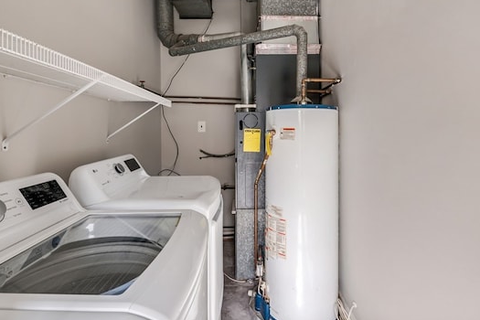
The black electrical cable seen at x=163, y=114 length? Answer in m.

1.6 m

